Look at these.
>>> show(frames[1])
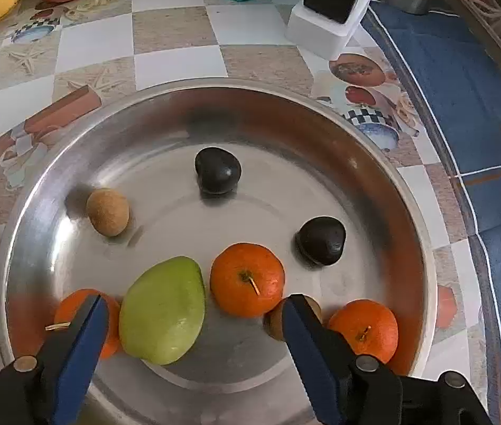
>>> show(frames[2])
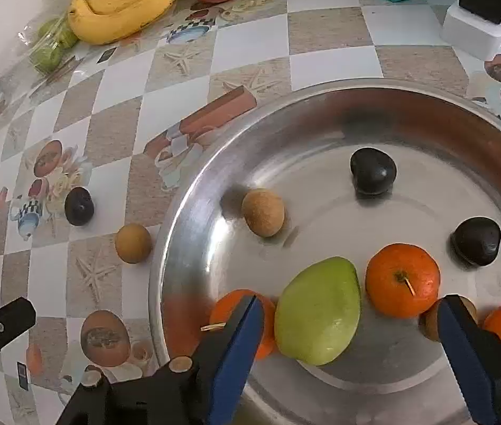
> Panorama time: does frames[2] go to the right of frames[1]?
No
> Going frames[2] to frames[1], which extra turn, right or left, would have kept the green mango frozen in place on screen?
Left
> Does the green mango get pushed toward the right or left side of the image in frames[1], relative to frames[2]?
Left
